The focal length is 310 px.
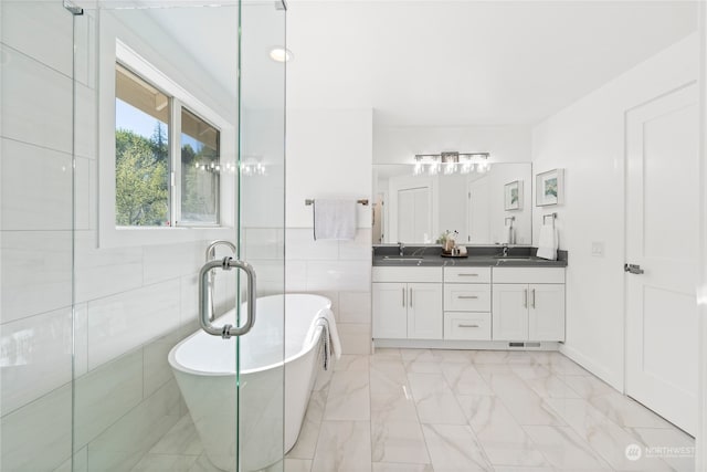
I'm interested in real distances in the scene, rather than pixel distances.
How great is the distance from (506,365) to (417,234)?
1.56 metres

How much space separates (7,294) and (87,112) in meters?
0.46

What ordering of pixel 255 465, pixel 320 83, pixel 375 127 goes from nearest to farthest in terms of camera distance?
1. pixel 255 465
2. pixel 320 83
3. pixel 375 127

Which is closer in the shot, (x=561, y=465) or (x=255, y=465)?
(x=255, y=465)

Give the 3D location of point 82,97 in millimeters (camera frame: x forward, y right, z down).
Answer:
(765, -675, -344)

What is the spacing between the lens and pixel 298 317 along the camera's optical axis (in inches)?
109

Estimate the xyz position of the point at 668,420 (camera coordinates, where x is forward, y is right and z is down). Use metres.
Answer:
(1.91, 1.97, 1.15)

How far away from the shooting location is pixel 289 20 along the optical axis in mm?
1727

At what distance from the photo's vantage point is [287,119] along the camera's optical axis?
303 centimetres

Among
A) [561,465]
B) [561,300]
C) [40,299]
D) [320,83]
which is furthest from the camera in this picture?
[561,300]

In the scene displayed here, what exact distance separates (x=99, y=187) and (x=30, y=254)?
21 centimetres

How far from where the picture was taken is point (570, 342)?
2.89 m

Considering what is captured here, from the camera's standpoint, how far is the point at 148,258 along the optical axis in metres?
0.79

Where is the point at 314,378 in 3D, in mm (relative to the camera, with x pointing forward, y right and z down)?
(2275, -291, 1056)

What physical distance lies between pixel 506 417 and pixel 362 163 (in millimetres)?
2342

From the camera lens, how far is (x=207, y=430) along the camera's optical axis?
2.70 ft

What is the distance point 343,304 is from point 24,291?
2476mm

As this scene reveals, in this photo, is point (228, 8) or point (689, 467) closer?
point (228, 8)

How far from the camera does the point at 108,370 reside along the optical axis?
2.56 feet

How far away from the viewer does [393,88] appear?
2.58 m

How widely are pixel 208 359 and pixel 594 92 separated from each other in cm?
334

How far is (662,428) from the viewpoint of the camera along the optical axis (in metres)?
1.86

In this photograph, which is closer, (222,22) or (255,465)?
(222,22)
